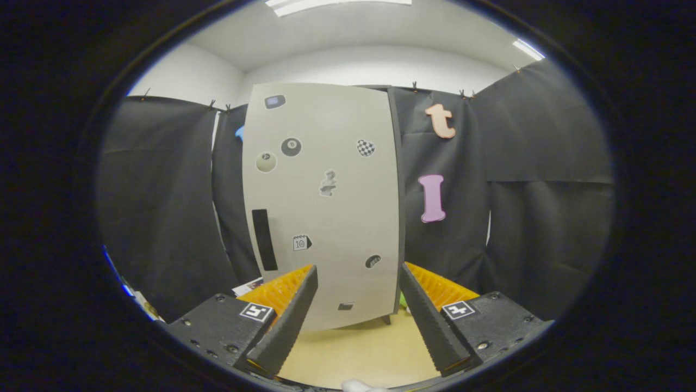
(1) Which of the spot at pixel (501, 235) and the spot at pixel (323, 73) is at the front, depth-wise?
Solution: Looks like the spot at pixel (501, 235).
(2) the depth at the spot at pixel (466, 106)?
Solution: Somewhere near 90.6 centimeters.
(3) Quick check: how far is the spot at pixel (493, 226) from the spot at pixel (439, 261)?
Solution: About 46.9 centimeters.
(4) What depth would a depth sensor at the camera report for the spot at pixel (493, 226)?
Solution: 91.4 centimeters from the camera.
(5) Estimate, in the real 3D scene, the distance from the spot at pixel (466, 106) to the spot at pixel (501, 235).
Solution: approx 104.7 centimeters
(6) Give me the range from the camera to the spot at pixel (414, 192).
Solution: Roughly 94.4 centimeters from the viewpoint.
